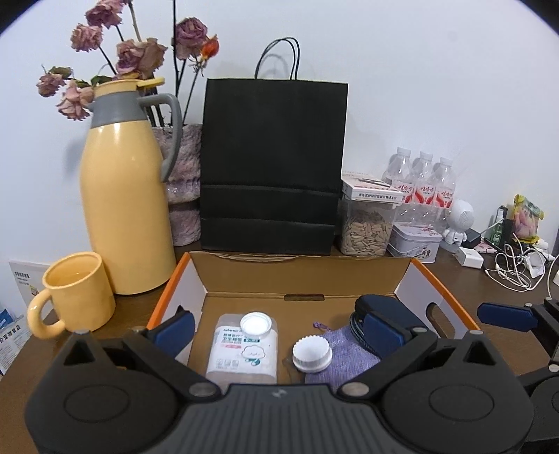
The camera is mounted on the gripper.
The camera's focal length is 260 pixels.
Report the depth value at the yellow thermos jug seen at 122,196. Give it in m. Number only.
0.291
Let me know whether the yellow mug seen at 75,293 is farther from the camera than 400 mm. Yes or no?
No.
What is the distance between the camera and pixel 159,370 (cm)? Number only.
6.6
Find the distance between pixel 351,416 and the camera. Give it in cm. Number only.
4.9
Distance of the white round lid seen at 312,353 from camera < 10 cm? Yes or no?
No.
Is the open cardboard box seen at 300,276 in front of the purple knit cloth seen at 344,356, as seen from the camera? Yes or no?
No.
